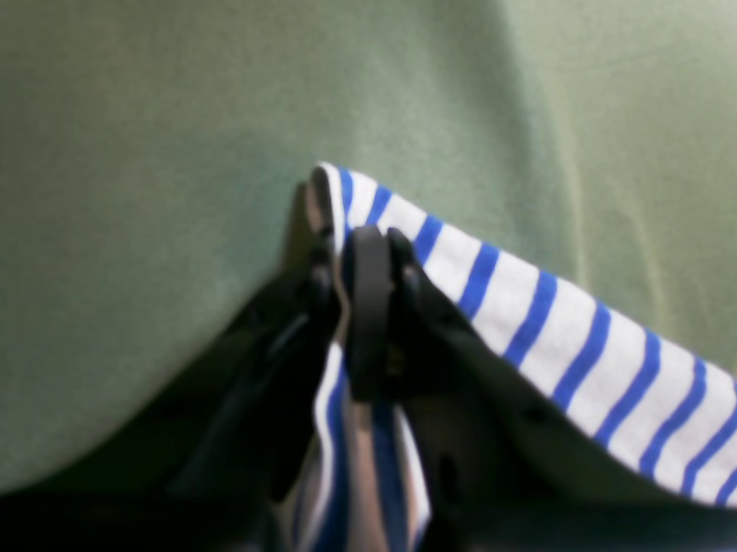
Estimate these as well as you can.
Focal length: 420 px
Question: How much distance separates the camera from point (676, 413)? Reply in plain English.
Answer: Along the camera's viewing axis, point (676, 413) is 13.9cm out.

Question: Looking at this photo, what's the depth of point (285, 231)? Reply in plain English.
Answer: Point (285, 231) is at a depth of 12.3cm.

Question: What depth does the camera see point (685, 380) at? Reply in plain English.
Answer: The camera sees point (685, 380) at a depth of 13.8cm.

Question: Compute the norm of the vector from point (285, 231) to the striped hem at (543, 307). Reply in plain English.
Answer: The vector from point (285, 231) to the striped hem at (543, 307) has a length of 8.0cm.

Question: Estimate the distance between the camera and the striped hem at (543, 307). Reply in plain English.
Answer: The striped hem at (543, 307) has a depth from the camera of 12.7cm.

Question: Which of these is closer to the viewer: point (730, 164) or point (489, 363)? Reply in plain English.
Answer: Between point (730, 164) and point (489, 363), the one that comes first in depth is point (489, 363).

